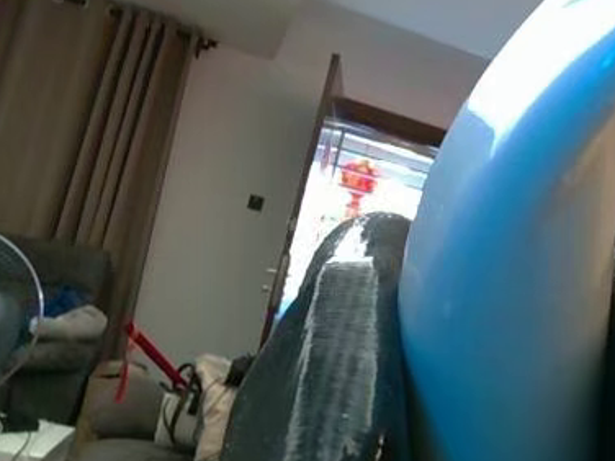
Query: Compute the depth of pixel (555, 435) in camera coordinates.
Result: roughly 6.1 centimetres
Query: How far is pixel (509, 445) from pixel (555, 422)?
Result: roughly 0.5 centimetres
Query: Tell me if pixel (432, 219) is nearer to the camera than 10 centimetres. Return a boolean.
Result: true
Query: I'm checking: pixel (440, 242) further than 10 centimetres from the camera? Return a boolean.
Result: false
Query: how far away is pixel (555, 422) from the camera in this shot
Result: roughly 6.1 centimetres
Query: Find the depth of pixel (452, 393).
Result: roughly 6.2 centimetres
